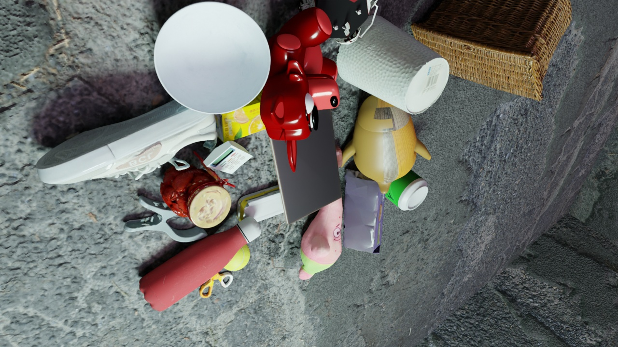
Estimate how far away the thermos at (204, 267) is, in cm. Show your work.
Edges: (145, 300), (259, 224)
Physical size across the line of sight ≈ 25.7 cm
Apparent size = √((259 − 145)² + (300 − 224)²) = 137 px
Focal length ≈ 440 px
Distance from the camera = focal length × physical size / apparent size = 440 × 25.7 / 137 = 82.5 cm
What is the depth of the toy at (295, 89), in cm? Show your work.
Edges: (296, 14), (295, 171)
Physical size across the line of sight ≈ 23.1 cm
Apparent size = √((296 − 295)² + (171 − 14)²) = 157 px
Distance from the camera = focal length × physical size / apparent size = 440 × 23.1 / 157 = 64.7 cm
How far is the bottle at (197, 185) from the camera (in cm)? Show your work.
Edges: (168, 168), (225, 218)
Physical size across the line of sight ≈ 11.9 cm
Apparent size = √((225 − 168)² + (218 − 168)²) = 76 px
Distance from the camera = focal length × physical size / apparent size = 440 × 11.9 / 76 = 68.9 cm
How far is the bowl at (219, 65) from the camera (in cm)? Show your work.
Edges: (154, 57), (270, 57)
Physical size across the line of sight ≈ 15.4 cm
Apparent size = 270 − 154 = 116 px
Distance from the camera = focal length × physical size / apparent size = 440 × 15.4 / 116 = 58.4 cm
